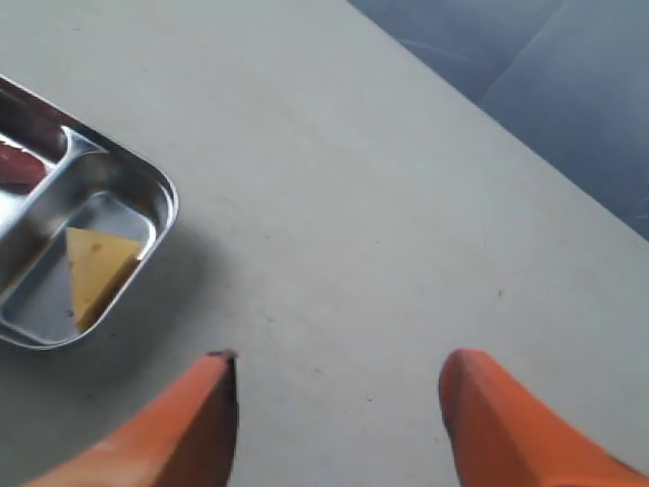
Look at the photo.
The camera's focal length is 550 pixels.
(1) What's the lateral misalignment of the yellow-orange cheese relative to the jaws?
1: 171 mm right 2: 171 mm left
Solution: 2
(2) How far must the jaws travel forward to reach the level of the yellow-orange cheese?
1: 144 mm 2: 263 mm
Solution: 2
